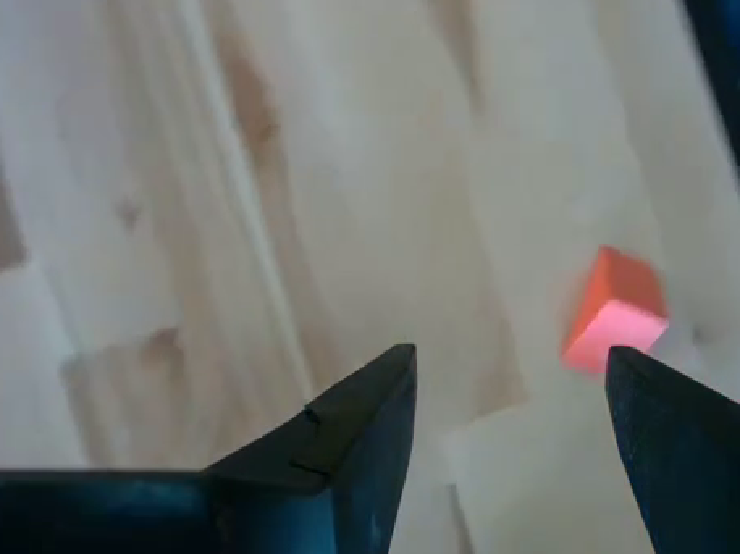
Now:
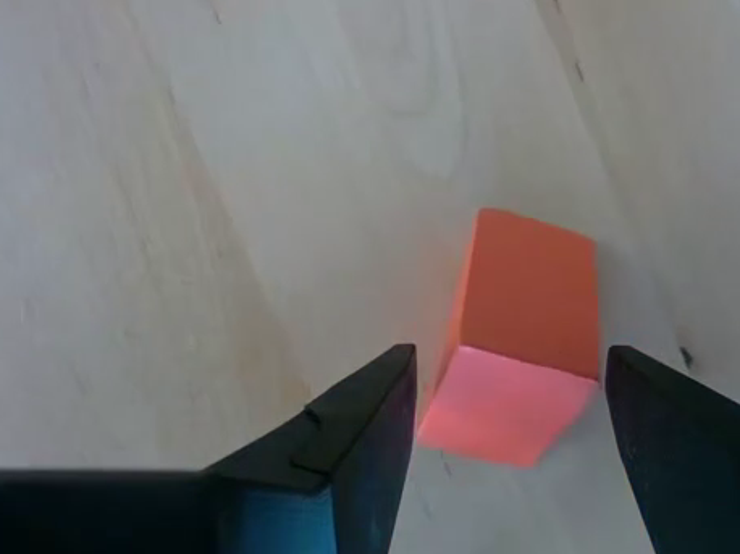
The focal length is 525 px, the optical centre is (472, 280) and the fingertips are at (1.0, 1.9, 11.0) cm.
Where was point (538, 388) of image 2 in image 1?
[638, 324]
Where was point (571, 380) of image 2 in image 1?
[657, 321]
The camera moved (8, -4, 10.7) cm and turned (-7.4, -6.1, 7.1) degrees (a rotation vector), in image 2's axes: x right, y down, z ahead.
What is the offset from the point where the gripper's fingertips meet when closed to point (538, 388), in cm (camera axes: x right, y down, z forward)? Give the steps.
In image 1: (638, 324)
Lens distortion: small
With the camera's turn undone = (638, 324) rotated by (7.4, 6.1, -7.1) degrees = (702, 231)
Shift in x = 702 - 538 = 164 px
Pixels from centre = 702 - 472 = 230 px
Depth = (focal length * move right - pixels from centre * move ahead) / shift = (525 * 8 - 230 * 10.7) / 164 = (4200 - 2461) / 164 = 1739 / 164 = 10.6 cm
Right of the camera = (x - centre x) * depth / focal length = (538 - 472) * 10.6 / 525 = 1.3 cm
Down from the camera = (y - centre y) * depth / focal length = (388 - 280) * 10.6 / 525 = 2.2 cm
From the fingertips = (right, down, depth) - fingertips = (1.3, 2.2, 10.6) - (1.0, 1.9, 11.0) = (0.3, 0.3, -0.4) cm
Would closing now pinch that exact spot? yes
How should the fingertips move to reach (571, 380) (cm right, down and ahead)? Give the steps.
In image 1: (657, 321)
Lens distortion: small
With the camera's turn undone = (657, 321) rotated by (7.4, 6.1, -7.1) degrees = (722, 226)
Shift in y = 226 - 380 = -154 px
Pixels from centre = 226 - 280 = -54 px
Depth = (focal length * move down - pixels from centre * move ahead) / shift = (525 * (-4) - (-54) * 10.7) / (-154) = (-2100 - (-577.8)) / (-154) = -1522.2 / (-154) = 9.9 cm
Right of the camera = (x - centre x) * depth / focal length = (571 - 472) * 9.9 / 525 = 1.9 cm
Down from the camera = (y - centre y) * depth / focal length = (380 - 280) * 9.9 / 525 = 1.9 cm
From the fingertips = (right, down, depth) - fingertips = (1.9, 1.9, 9.9) - (1.0, 1.9, 11.0) = (0.9, 0.0, -1.1) cm
Would closing now pinch that exact spot? yes
